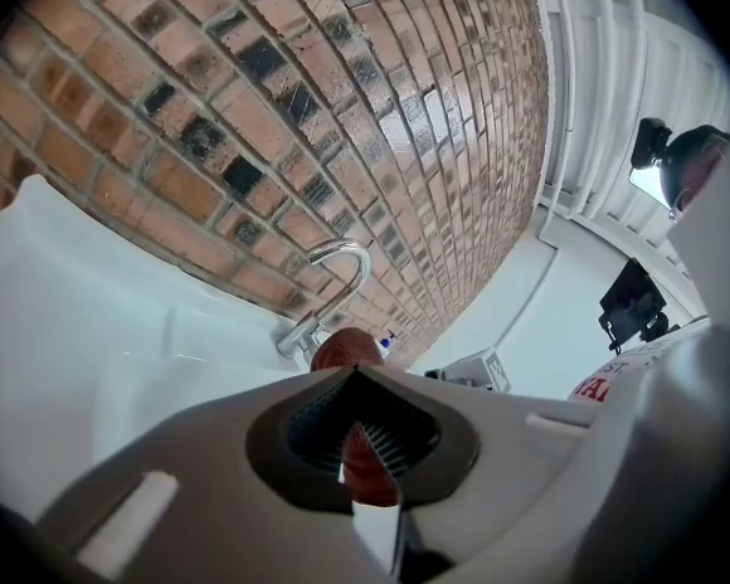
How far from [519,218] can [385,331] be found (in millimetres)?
1262

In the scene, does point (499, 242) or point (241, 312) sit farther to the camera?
point (499, 242)

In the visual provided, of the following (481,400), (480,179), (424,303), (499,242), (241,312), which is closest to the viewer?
(481,400)

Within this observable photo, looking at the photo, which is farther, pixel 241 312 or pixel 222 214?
pixel 241 312

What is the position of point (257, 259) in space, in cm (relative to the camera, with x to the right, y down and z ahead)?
(-18.0, -5.3, 28.7)

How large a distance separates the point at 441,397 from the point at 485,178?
753 mm

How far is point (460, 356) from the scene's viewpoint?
56.29 inches

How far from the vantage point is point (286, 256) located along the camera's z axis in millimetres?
317

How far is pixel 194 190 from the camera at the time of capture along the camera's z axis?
0.17 m

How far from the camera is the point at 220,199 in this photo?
0.653 feet

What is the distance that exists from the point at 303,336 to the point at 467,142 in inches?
24.77

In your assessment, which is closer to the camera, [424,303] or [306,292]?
[306,292]

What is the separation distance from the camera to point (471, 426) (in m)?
0.05

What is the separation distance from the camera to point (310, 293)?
1.340ft

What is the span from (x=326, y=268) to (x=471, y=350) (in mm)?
1479

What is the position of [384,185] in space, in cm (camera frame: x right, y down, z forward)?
(4.1, -21.0, 34.2)

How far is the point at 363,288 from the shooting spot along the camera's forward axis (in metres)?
0.51

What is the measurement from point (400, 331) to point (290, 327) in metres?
0.59

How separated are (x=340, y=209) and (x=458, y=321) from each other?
146.8cm

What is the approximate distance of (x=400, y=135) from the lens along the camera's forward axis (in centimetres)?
28.8

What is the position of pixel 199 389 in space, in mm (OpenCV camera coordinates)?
(-227, 141, 196)

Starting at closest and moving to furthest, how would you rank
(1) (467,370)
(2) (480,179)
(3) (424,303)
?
(1) (467,370) < (2) (480,179) < (3) (424,303)

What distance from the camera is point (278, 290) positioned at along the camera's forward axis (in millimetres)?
351
